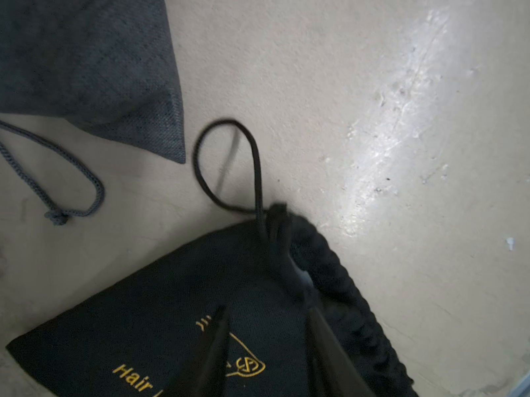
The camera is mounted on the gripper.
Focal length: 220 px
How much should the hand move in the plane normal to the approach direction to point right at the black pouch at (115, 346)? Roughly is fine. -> 111 mm to the left / 77 mm down.
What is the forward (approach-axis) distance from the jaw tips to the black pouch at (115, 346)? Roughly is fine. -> 34 mm.
